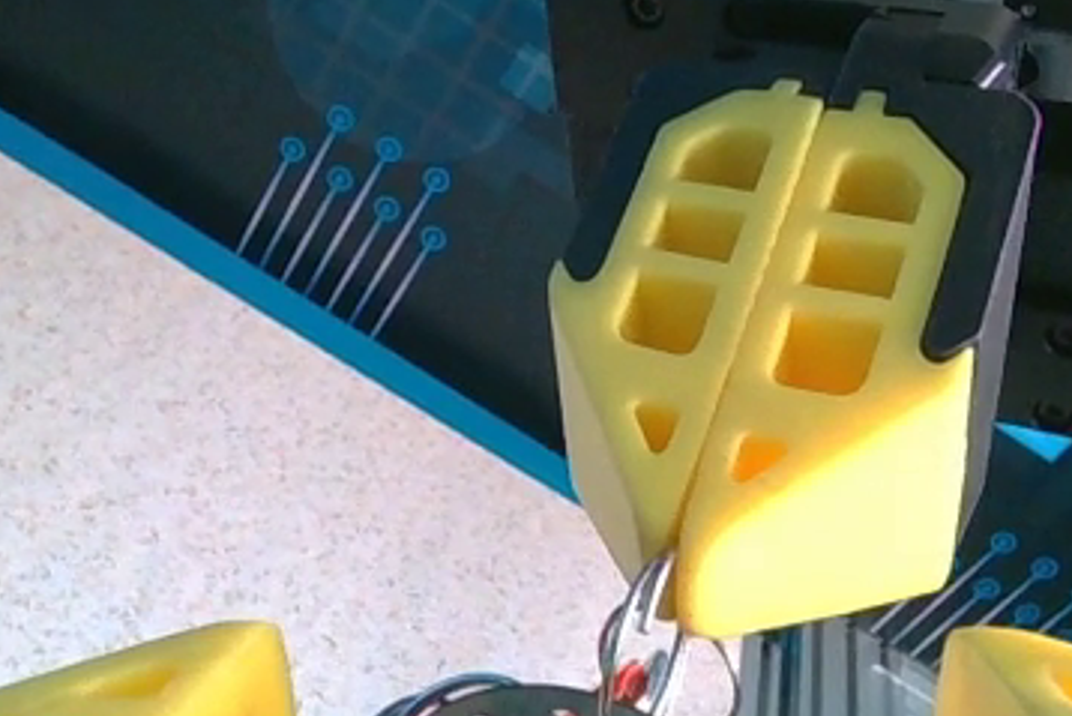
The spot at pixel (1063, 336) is 44.9 cm above the table.
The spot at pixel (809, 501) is 44.1 cm above the table.
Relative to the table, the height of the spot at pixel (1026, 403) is 43.7 cm.
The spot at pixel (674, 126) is 45.0 cm above the table.
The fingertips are 43.6 cm off the table.
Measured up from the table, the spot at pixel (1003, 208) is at 46.9 cm.
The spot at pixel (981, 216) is 46.7 cm above the table.
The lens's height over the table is 50.3 cm.
